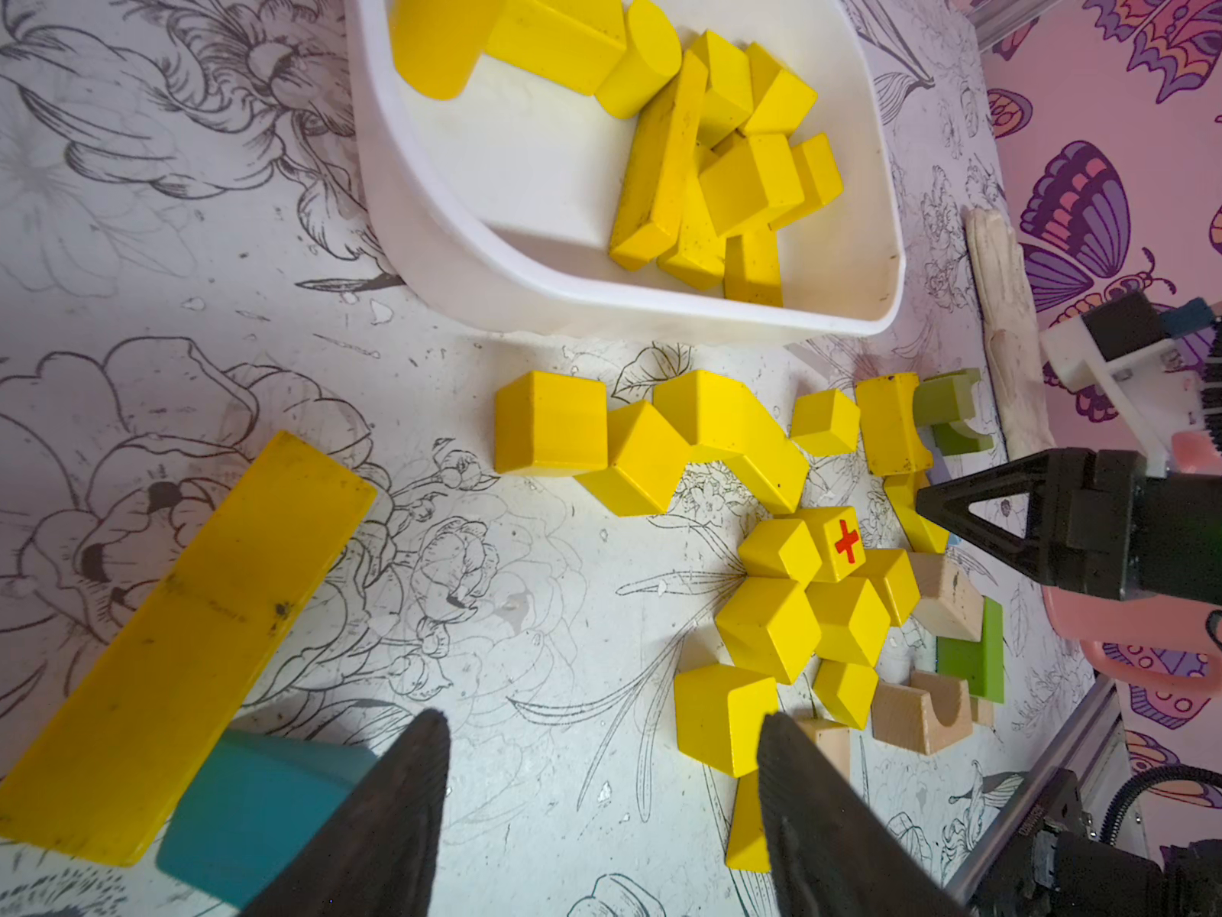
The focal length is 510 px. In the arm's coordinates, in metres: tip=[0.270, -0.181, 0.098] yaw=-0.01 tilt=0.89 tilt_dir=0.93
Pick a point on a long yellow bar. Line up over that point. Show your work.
Long yellow bar: at (177, 643)
Going straight down, the gripper lands at: (445, 668)
Offset right in the picture ≈ -0.068 m
Offset up in the picture ≈ 0.014 m
Picture right, in the arm's axes = (cos(yaw), sin(yaw)) = (cos(-0.01), sin(-0.01)) = (1.000, -0.010)
Picture up, in the arm's axes = (-sin(yaw), cos(yaw)) = (0.010, 1.000)
Move = offset right * picture right + offset up * picture up = -0.068 * (1.000, -0.010) + 0.014 * (0.010, 1.000) = (-0.068, 0.015) m
Goal = tip + move = (0.270, -0.181) + (-0.068, 0.015) = (0.202, -0.166) m
Length of the move = sqrt((-0.068)^2 + 0.015^2) = 0.070 m
Lined up before the move (within 0.02 m)? 0.070 >= 0.02, so no
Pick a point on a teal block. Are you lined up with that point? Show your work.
Teal block: at (257, 801)
Going straight down, the gripper lands at: (445, 668)
Offset right in the picture ≈ -0.049 m
Offset up in the picture ≈ -0.021 m
Picture right, in the arm's axes = (cos(yaw), sin(yaw)) = (cos(-0.01), sin(-0.01)) = (1.000, -0.010)
Picture up, in the arm's axes = (-sin(yaw), cos(yaw)) = (0.010, 1.000)
Move = offset right * picture right + offset up * picture up = -0.049 * (1.000, -0.010) + (-0.021) * (0.010, 1.000) = (-0.049, -0.021) m
Goal = tip + move = (0.270, -0.181) + (-0.049, -0.021) = (0.221, -0.202) m
Length of the move = sqrt((-0.049)^2 + (-0.021)^2) = 0.053 m
Lined up (within 0.02 m)? 0.053 >= 0.02, so no
